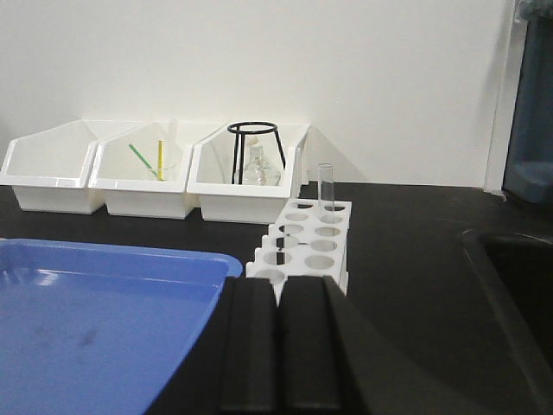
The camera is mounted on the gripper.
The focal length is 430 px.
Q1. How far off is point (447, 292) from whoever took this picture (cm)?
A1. 46.3

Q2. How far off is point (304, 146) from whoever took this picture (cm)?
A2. 76.3

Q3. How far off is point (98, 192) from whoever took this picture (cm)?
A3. 69.5

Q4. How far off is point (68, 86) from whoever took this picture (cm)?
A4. 85.3

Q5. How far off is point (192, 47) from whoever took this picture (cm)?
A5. 78.0

